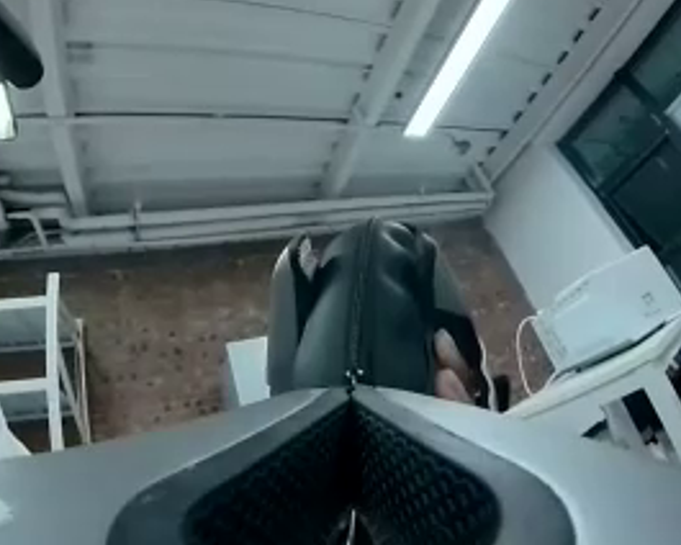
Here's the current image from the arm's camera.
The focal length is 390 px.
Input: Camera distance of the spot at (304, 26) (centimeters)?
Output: 198.5 centimeters
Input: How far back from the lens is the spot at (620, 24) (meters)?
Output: 2.261 meters
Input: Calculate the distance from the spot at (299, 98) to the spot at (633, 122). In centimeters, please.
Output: 294.9 centimeters
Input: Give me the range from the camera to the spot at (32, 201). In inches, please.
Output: 88.8 inches
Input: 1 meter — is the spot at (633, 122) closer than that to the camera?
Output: Nope
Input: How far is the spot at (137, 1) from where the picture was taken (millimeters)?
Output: 1545 millimeters
